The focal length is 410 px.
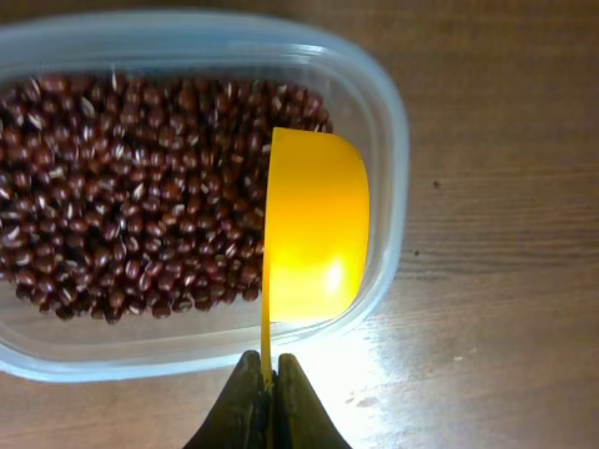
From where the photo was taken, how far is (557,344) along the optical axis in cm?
30.8

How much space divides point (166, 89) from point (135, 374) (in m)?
0.105

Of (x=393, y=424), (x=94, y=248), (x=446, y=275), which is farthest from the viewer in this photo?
(x=393, y=424)

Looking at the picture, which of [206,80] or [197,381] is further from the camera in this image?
[197,381]

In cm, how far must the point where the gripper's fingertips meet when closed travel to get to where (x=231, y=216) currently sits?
8.6

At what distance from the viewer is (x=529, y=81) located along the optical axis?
234 mm

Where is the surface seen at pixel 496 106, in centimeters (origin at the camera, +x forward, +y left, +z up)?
(23.3, -11.0, 6.6)

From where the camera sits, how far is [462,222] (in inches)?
9.91

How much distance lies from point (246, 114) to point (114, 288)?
0.286ft

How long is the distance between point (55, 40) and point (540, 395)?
1.247 feet

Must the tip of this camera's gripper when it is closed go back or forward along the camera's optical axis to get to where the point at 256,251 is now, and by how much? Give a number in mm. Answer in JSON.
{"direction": "forward", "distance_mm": 78}

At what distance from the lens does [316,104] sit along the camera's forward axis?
0.169 m

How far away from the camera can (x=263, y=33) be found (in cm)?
12.1

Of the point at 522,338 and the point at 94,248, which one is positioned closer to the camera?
the point at 94,248

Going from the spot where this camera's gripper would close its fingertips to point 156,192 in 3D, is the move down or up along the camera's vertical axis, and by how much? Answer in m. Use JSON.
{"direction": "up", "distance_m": 0.047}

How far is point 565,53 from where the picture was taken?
23.4cm

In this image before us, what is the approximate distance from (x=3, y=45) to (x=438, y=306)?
0.843 feet

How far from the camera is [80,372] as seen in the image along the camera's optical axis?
0.139 metres

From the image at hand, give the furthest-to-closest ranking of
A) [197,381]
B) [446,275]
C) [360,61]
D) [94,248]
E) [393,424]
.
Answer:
[393,424]
[446,275]
[197,381]
[94,248]
[360,61]

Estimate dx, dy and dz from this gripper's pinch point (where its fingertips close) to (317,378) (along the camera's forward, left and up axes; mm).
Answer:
(167, -18, -64)

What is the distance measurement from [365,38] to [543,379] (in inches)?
11.16

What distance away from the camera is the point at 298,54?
0.126 metres

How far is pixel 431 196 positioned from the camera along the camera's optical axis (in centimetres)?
24.0

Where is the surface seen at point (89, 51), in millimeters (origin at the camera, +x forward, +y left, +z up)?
(114, 62, 51)

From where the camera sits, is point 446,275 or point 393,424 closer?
point 446,275

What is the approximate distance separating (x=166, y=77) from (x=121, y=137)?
28 millimetres

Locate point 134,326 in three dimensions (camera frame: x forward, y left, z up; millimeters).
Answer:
(165, 69, -43)
